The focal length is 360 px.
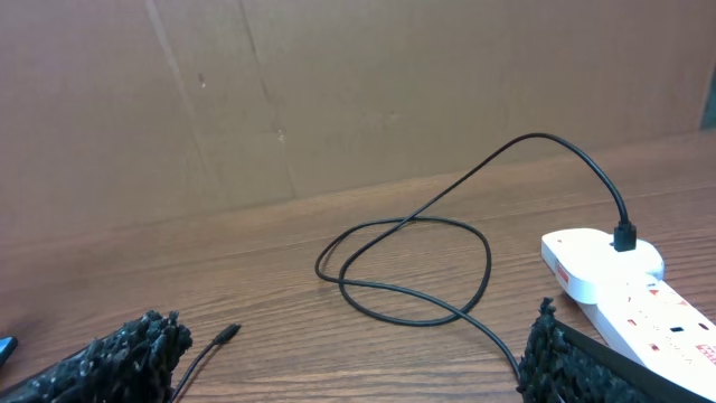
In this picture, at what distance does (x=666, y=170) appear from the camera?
481 millimetres

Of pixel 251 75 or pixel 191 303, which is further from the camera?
pixel 251 75

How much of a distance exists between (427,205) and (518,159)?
0.691 feet

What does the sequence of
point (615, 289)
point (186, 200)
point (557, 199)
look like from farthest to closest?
point (186, 200)
point (557, 199)
point (615, 289)

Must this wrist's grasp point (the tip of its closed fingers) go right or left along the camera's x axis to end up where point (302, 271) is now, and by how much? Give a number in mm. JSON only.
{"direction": "left", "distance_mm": 64}

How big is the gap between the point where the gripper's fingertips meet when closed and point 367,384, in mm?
225

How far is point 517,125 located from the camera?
58.8cm

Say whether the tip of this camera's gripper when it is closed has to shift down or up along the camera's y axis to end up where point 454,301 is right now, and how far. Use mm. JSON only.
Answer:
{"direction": "down", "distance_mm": 63}

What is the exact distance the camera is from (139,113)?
0.612 meters

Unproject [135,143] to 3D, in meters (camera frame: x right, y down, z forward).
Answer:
(-0.385, -0.099, 0.635)

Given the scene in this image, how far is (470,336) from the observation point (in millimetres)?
310

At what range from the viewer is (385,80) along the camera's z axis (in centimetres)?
57.0

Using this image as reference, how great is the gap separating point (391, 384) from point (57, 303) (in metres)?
0.495

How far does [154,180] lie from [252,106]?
239mm

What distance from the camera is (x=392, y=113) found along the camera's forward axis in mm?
591

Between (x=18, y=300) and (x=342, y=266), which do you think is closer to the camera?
(x=342, y=266)

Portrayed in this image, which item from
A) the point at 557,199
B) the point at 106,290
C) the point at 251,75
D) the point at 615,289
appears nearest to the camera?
the point at 615,289

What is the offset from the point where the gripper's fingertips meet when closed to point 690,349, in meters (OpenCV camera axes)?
(0.217, 0.062, 0.138)

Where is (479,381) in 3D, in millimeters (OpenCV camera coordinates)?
(94, 136, 272)

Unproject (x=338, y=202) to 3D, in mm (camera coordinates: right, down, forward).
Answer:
(-27, 4, 610)

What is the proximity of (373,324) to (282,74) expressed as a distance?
41.2 cm

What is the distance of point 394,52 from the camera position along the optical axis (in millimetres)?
552

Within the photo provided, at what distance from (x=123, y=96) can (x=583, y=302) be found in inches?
27.45

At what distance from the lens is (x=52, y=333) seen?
1.453 ft

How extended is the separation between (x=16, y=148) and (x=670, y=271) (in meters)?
0.966

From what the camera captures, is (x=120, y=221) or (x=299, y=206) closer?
(x=299, y=206)

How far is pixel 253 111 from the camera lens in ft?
1.972
